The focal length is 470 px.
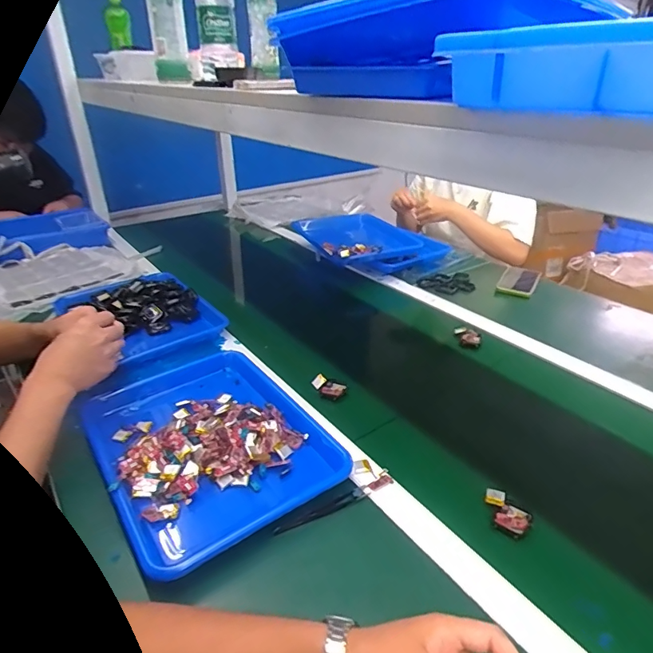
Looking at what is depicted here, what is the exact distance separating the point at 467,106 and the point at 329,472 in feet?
1.307

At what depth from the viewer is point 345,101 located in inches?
17.42

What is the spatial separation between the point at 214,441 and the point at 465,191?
105.5cm

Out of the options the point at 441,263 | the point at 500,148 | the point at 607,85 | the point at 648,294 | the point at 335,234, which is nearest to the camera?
the point at 607,85

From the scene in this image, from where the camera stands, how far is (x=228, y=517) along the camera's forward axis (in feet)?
1.696

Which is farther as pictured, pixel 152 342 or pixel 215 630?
pixel 152 342

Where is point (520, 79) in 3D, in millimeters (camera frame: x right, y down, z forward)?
(119, -152, 286)

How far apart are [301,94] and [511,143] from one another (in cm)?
23.9

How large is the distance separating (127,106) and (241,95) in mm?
538

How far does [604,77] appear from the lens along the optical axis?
255mm

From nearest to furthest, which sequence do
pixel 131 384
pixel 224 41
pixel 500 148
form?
pixel 500 148 → pixel 131 384 → pixel 224 41

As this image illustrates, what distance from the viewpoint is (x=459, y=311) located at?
956 mm

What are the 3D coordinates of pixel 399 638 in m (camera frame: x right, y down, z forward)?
(0.054, 0.230, 0.344)

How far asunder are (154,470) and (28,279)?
28.21 inches

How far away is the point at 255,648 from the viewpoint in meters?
0.351

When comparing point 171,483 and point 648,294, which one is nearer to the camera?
point 171,483

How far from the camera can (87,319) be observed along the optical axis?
1.957ft

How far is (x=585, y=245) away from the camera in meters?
2.484

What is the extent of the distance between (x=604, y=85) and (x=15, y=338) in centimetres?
79.6

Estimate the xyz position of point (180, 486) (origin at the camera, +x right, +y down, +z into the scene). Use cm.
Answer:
(-16.9, 18.5, 53.7)

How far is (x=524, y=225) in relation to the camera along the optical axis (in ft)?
4.018

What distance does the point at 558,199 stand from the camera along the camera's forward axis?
0.316m
